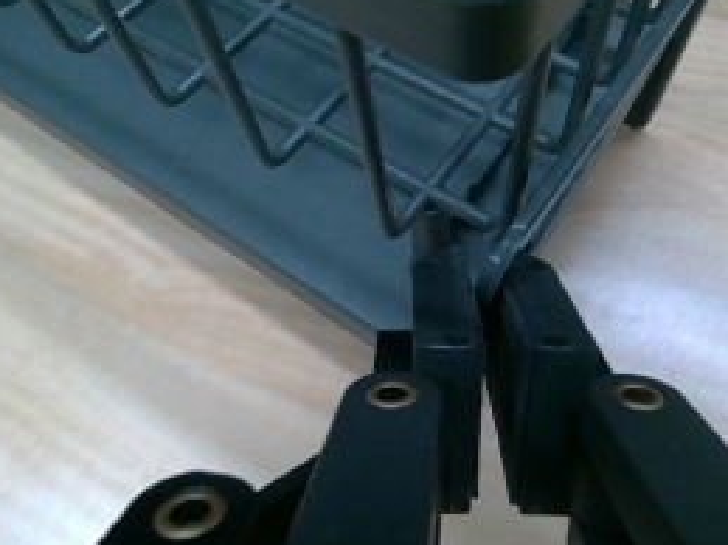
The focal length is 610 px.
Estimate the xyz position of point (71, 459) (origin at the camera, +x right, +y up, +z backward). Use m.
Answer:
(-0.070, -0.045, -0.154)

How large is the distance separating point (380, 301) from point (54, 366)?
92 mm

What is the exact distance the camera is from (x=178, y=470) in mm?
148

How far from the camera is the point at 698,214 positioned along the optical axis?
149 millimetres

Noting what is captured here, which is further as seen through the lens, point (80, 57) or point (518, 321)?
point (80, 57)

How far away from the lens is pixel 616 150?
0.527 feet

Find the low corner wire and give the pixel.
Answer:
(493, 251)

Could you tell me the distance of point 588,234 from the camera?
0.152 m

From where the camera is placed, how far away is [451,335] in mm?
79

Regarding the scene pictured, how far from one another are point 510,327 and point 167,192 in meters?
0.107

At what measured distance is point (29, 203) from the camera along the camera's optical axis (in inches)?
7.38

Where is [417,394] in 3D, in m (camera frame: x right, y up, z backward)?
(0.006, -0.014, -0.071)

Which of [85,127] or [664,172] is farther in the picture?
[85,127]

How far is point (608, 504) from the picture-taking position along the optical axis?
0.215 feet

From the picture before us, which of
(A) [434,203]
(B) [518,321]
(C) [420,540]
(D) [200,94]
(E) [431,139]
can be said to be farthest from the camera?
(D) [200,94]

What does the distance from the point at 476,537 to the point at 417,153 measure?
0.296 ft

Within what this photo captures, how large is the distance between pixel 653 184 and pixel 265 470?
0.121 metres

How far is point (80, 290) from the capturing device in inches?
6.79
